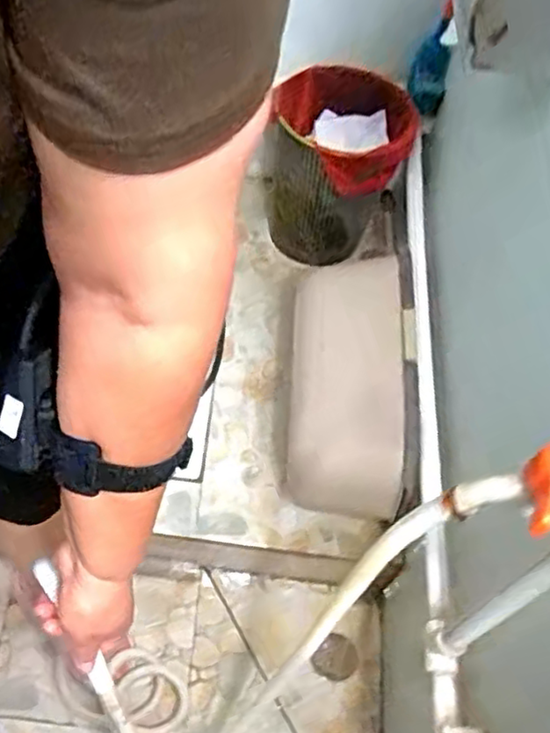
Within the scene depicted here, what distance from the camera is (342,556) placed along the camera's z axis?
38.67 inches

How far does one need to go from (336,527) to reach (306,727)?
1.013ft

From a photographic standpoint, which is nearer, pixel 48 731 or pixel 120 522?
pixel 120 522

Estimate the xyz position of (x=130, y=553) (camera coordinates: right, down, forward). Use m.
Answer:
(-0.091, 0.119, 0.396)

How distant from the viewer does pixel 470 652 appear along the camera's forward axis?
67.9 centimetres

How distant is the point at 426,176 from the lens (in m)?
1.260

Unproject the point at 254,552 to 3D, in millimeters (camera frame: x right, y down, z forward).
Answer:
(-32, 298, 1015)

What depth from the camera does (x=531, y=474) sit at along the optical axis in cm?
43.0

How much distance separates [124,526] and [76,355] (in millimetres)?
120

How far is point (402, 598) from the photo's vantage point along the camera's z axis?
3.368ft

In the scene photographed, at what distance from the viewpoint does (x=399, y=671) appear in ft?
3.144

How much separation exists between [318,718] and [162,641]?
0.878ft

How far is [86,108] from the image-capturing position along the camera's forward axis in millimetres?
225

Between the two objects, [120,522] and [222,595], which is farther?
[222,595]

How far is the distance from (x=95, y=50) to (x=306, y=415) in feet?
2.586

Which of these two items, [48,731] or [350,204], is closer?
[48,731]

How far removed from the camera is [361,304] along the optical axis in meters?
1.021

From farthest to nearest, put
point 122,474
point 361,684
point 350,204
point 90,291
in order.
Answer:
point 350,204 > point 361,684 > point 122,474 > point 90,291

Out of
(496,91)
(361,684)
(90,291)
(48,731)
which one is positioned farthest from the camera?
(496,91)

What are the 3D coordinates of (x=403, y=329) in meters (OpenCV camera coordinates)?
(0.172, -0.037, 0.978)

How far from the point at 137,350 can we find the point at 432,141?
1062mm

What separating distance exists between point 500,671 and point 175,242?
0.571m

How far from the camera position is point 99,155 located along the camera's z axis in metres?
0.237
